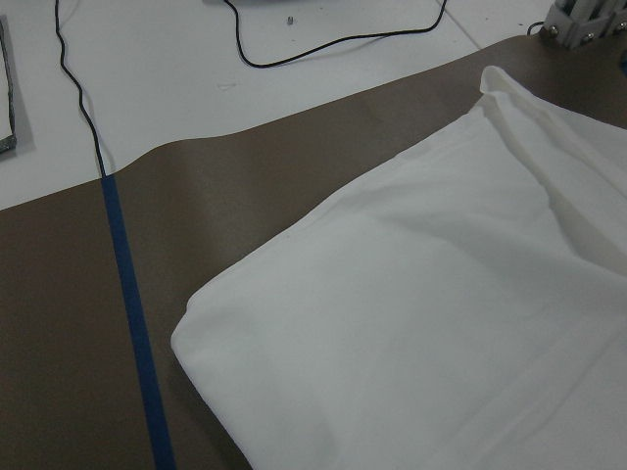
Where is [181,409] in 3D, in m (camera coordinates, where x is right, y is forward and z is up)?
(-0.072, 0.248, -0.094)

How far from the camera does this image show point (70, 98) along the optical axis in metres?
0.526

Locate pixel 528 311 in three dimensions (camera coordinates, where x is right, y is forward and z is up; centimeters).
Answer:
(12.4, 26.2, -4.3)

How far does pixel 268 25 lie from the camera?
572mm

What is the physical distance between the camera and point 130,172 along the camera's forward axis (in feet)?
1.083

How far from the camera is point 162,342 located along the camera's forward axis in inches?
10.52

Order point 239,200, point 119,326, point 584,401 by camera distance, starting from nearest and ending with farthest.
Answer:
1. point 584,401
2. point 119,326
3. point 239,200

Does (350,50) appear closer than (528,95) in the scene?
No

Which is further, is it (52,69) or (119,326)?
(52,69)

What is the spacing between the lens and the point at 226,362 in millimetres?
257

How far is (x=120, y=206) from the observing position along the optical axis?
1.041 feet

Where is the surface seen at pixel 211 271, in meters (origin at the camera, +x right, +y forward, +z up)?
(-0.065, 0.288, -0.022)

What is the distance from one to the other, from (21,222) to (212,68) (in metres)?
0.305

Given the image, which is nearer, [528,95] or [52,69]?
[528,95]

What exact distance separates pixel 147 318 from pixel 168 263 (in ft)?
0.123

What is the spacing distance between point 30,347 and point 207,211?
0.133m

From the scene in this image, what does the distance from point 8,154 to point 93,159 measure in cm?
9.8

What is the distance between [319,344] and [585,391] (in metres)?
0.143

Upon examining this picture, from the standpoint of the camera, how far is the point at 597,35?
36.3cm

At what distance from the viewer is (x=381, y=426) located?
0.778 ft

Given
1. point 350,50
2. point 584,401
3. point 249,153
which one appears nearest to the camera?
point 584,401

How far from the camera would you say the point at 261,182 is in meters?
0.321

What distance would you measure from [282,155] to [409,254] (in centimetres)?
11.8
